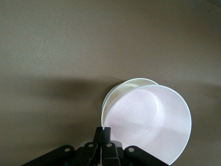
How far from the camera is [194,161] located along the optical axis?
0.34m

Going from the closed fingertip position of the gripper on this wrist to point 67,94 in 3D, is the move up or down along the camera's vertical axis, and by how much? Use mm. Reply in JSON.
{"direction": "up", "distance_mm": 46}

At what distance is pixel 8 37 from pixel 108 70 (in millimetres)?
153

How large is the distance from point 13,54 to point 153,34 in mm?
236

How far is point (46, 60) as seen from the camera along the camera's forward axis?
0.20 m

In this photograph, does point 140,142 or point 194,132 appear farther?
point 194,132

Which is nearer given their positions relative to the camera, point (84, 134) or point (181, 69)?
point (84, 134)

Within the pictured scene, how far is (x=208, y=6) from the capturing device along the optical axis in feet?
0.94

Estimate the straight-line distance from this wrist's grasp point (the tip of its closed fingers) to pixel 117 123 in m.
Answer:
0.04

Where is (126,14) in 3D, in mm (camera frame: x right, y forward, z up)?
(27, 233, 123)

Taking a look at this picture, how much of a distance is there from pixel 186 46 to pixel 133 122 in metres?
0.20

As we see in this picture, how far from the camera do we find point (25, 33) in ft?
0.63

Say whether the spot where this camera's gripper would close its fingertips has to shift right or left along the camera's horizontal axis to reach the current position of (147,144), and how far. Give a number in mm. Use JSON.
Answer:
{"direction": "right", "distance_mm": 64}

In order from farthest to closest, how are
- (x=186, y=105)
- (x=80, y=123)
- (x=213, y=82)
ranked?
(x=213, y=82), (x=80, y=123), (x=186, y=105)

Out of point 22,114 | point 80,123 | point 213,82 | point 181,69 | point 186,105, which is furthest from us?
point 213,82

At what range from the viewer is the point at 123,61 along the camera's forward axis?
0.24m

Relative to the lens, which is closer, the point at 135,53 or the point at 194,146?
the point at 135,53

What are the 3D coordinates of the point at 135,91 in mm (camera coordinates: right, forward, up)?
(35, 196, -11)

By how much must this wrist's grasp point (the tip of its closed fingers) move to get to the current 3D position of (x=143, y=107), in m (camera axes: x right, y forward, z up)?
(0.058, 0.038, 0.028)

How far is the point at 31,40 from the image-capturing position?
195mm

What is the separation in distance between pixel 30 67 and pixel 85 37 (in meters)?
0.10

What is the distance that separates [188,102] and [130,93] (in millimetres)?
186

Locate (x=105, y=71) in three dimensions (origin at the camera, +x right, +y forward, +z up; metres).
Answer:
(-0.011, 0.234, 0.022)

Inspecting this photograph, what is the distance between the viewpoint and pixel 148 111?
0.669 feet

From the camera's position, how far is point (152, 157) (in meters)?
0.10

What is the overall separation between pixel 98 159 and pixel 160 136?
0.362 ft

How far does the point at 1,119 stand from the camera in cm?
19.3
